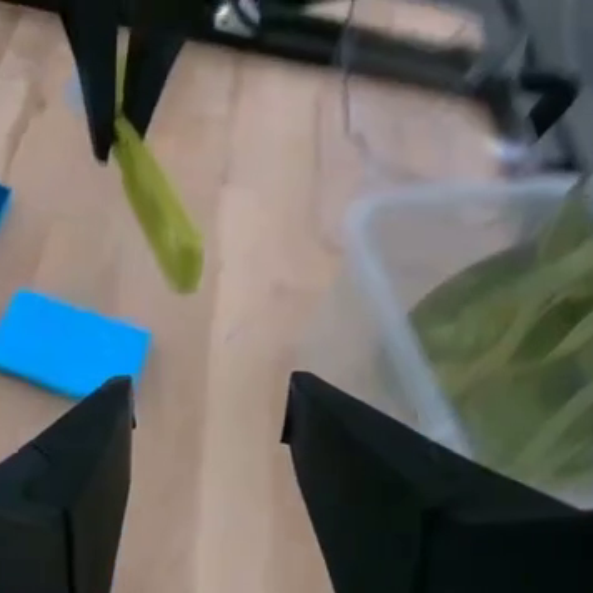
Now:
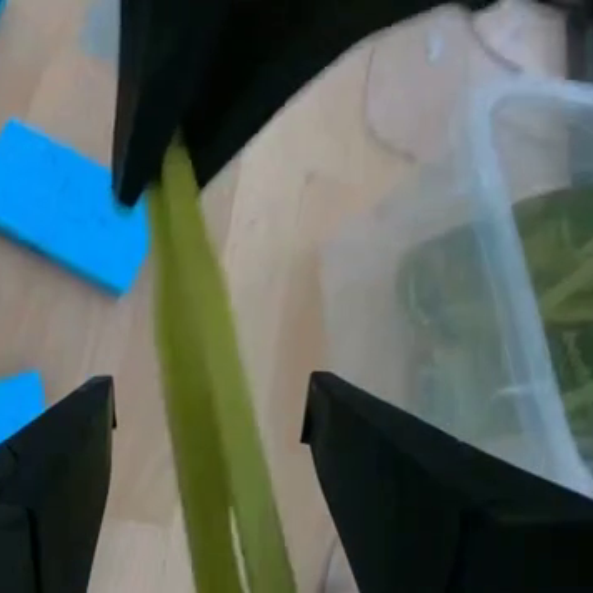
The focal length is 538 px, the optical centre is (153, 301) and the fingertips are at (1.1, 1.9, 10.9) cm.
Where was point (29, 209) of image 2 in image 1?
[39, 355]
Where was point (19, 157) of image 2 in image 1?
[28, 316]
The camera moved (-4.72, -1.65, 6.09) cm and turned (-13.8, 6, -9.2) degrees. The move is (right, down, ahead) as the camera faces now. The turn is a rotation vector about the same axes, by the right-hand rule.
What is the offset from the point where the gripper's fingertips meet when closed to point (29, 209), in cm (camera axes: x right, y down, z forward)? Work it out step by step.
Match in image 1: (39, 355)
Lens distortion: small
Without the rotation = (39, 355) rotated by (13.8, -6, 9.2) degrees = (-20, 200)
Disparity in x = -20 - 29 = -49 px
Pixels from centre = -20 - 153 = -173 px
Depth = (focal length · move right - pixels from centre · move ahead) / disparity = (538 · (-4.72) - (-173) · 6.09) / (-49) = (-2539.36 - (-1053.57)) / (-49) = -1485.79 / (-49) = 30.3 cm
Right of the camera = (x - centre x) · depth / focal length = (29 - 153) · 30.3 / 538 = -7.0 cm
Down from the camera = (y - centre y) · depth / focal length = (209 - 301) · 30.3 / 538 = -5.2 cm
From the fingertips = (right, down, depth) - fingertips = (-7.0, -5.2, 30.3) - (1.1, 1.9, 10.9) = (-8.1, -7.1, 19.4) cm
Between the fingers? no
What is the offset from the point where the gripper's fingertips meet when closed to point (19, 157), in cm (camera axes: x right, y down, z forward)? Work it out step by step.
Match in image 1: (28, 316)
Lens distortion: small
Without the rotation = (28, 316) rotated by (13.8, -6, 9.2) degrees = (-28, 157)
Disparity in x = -28 - 19 = -47 px
Pixels from centre = -28 - 153 = -181 px
Depth = (focal length · move right - pixels from centre · move ahead) / disparity = (538 · (-4.72) - (-181) · 6.09) / (-47) = (-2539.36 - (-1102.29)) / (-47) = -1437.07 / (-47) = 30.6 cm
Right of the camera = (x - centre x) · depth / focal length = (19 - 153) · 30.6 / 538 = -7.6 cm
Down from the camera = (y - centre y) · depth / focal length = (157 - 301) · 30.6 / 538 = -8.2 cm
From the fingertips = (right, down, depth) - fingertips = (-7.6, -8.2, 30.6) - (1.1, 1.9, 10.9) = (-8.7, -10.1, 19.7) cm
Between the fingers? no
